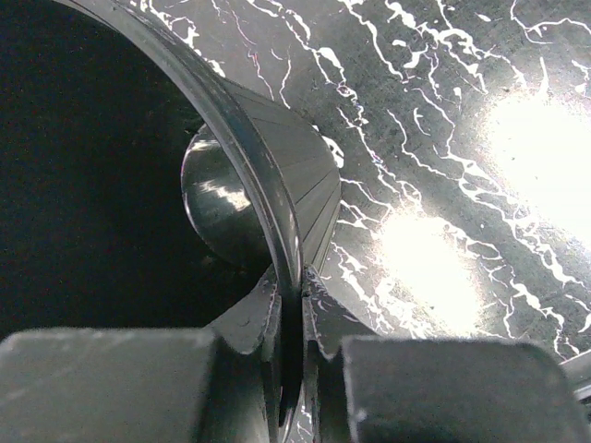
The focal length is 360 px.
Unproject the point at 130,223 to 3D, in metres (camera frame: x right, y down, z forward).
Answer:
(-0.120, -0.001, 0.258)

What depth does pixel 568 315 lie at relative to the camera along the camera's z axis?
0.323 meters

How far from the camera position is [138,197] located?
0.264 metres

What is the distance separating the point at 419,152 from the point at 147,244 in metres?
0.250

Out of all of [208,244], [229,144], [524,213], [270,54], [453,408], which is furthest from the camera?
[270,54]

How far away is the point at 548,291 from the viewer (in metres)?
0.324

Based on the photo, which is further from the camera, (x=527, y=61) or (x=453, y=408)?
(x=527, y=61)

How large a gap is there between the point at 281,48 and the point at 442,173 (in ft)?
0.660

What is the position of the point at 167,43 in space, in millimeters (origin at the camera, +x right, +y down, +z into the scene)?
(-37, -52, 102)

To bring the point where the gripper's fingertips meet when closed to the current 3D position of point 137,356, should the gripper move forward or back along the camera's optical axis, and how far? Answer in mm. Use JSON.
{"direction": "back", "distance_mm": 116}

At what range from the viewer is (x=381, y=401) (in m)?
0.037

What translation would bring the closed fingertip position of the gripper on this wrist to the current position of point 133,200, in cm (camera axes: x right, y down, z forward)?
(-11.7, -3.7, 11.2)

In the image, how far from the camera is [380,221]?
0.362 metres

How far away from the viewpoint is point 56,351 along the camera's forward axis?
0.033m

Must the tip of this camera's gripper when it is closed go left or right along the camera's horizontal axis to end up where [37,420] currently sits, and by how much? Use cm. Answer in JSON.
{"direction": "left", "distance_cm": 1.9}

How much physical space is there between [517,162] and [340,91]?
17.2cm

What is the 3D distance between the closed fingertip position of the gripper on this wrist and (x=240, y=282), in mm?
139

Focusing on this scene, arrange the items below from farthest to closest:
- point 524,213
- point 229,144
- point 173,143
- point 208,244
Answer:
point 524,213, point 208,244, point 173,143, point 229,144

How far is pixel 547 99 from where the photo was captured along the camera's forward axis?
29.5 centimetres

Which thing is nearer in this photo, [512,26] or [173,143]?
[173,143]

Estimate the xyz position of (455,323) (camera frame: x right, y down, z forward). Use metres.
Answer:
(0.159, 0.099, 0.358)

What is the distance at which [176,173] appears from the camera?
28.3 cm

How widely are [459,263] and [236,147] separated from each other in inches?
12.00

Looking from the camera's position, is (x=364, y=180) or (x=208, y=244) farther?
(x=364, y=180)

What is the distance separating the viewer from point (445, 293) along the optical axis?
0.355 m

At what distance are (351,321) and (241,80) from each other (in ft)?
1.149

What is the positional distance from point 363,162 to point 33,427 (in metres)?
0.347
